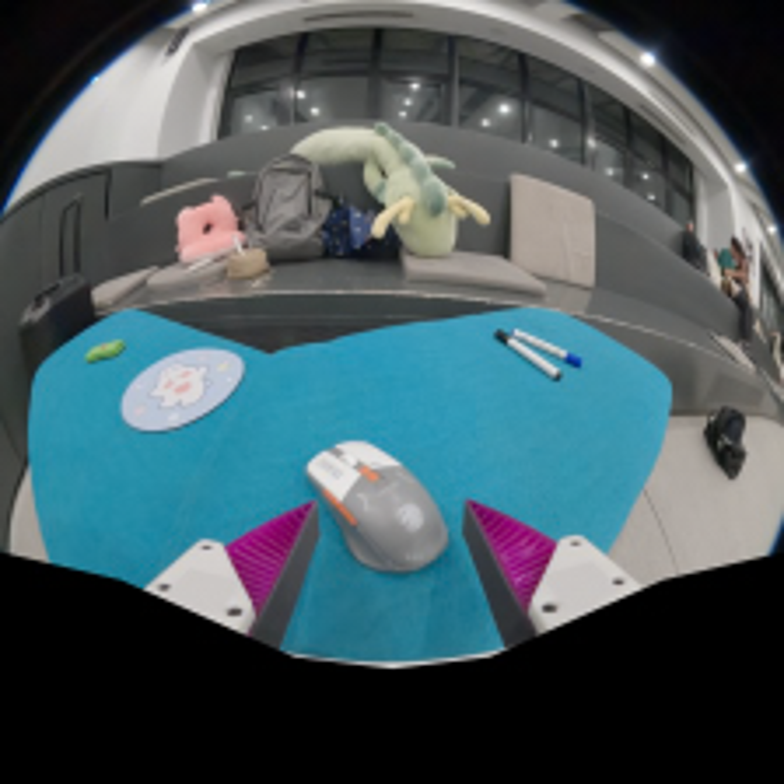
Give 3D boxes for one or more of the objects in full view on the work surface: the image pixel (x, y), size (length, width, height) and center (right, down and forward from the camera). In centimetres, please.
1. gray computer mouse: [386, 516]; [11.8, 6.0, 3.9]; [-1.4, 8.3, 21.3] cm

